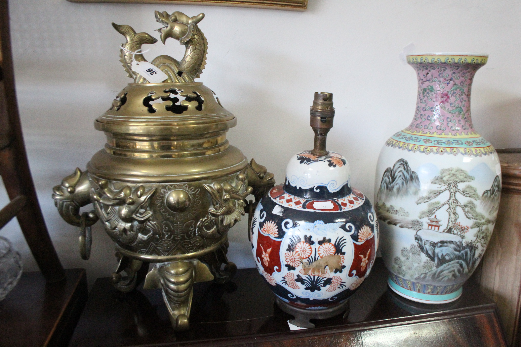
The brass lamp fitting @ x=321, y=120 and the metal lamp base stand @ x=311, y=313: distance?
10.6 in
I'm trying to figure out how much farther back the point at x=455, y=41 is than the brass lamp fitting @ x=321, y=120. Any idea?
7.2 in
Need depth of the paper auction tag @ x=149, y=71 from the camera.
21.6 in
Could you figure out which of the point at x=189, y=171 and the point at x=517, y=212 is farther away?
the point at x=517, y=212
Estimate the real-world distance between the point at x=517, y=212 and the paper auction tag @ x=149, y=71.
23.5 in
